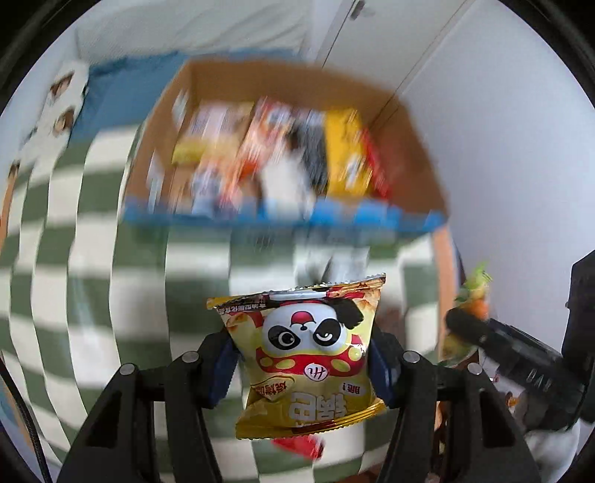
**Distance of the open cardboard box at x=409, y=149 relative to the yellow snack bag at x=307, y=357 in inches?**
12.7 inches

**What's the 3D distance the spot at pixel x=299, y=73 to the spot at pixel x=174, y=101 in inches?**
6.8 inches

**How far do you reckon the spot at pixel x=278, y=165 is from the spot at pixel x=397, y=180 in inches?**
7.2 inches

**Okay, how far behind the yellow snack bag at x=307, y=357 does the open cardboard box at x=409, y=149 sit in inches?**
7.9 inches

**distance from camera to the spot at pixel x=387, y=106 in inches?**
12.0 inches

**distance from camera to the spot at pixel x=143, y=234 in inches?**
9.2 inches

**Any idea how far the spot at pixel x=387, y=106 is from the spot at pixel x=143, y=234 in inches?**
16.2 inches

